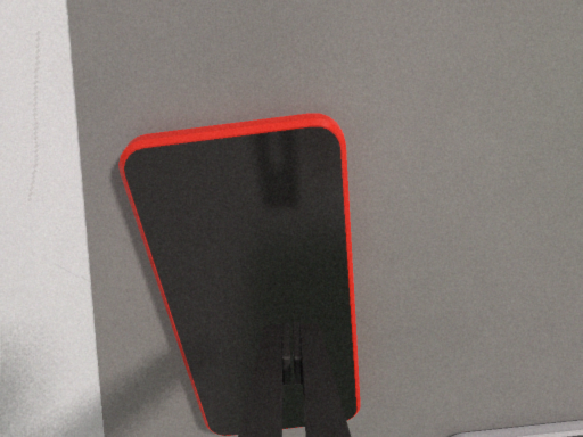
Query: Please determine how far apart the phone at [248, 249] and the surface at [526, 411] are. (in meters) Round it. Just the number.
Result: 0.17
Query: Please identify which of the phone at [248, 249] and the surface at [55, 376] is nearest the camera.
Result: phone at [248, 249]
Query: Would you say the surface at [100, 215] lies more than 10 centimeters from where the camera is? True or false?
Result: true
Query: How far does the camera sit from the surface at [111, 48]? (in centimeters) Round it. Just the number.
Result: 13
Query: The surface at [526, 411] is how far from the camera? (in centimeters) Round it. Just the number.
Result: 23
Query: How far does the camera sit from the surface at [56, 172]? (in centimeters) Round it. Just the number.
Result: 15
